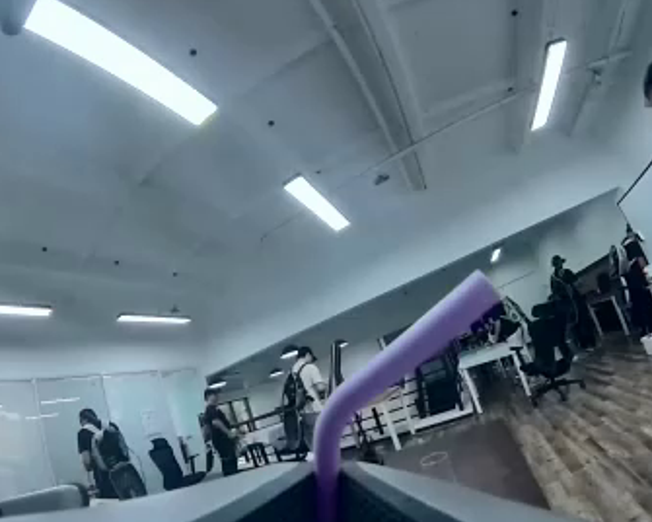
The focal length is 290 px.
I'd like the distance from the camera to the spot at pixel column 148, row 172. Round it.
around 299 cm
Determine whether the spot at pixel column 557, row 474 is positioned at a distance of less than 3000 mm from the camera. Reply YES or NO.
YES
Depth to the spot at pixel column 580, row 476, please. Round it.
around 113 cm
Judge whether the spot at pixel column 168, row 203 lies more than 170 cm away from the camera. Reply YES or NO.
YES
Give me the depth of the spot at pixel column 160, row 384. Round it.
around 475 cm
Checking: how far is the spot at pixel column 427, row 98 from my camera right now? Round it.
around 310 cm
